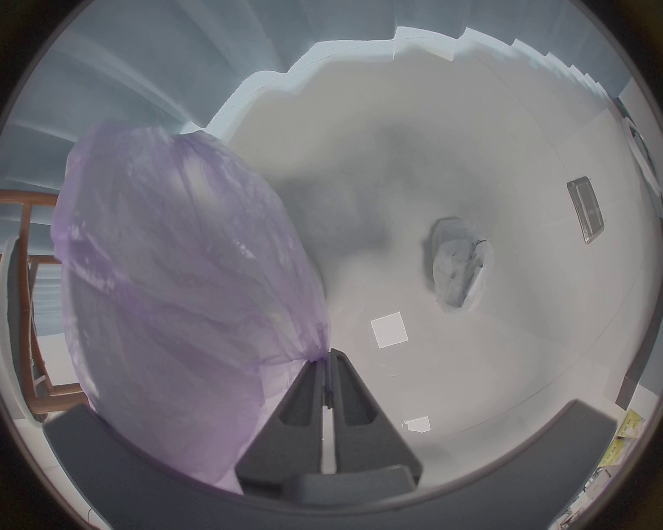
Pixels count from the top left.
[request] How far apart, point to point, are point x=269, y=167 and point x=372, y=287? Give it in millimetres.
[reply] Around 249 millimetres, point to point.
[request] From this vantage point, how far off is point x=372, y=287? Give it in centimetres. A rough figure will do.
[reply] About 23 centimetres from the camera.
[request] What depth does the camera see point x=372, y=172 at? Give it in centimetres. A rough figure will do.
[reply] It's about 23 centimetres away.
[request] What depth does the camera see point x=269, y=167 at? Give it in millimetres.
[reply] About 269 millimetres from the camera.
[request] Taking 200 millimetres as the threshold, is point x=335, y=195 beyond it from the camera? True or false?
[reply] true
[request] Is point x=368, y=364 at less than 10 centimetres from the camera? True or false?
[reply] false
